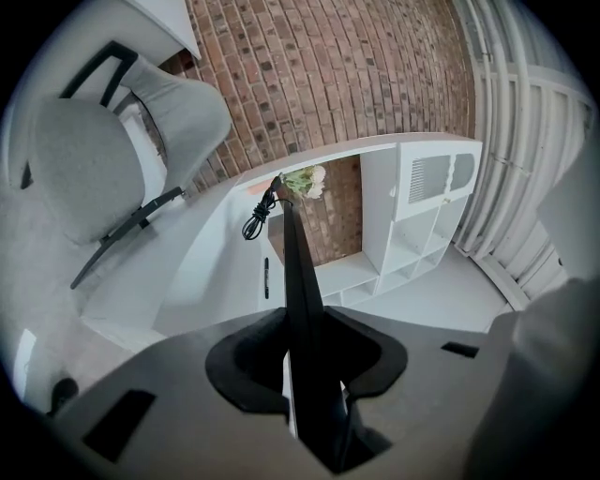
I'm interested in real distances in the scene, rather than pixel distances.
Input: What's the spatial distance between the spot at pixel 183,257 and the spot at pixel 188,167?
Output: Approx. 39 cm
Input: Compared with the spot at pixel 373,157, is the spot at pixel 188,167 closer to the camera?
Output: Yes
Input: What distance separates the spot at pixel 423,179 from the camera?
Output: Approx. 42 cm
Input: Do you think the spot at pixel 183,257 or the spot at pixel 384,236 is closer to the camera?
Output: The spot at pixel 183,257
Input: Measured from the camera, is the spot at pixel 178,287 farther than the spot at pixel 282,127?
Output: No
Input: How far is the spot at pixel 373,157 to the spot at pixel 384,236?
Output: Approx. 37 cm
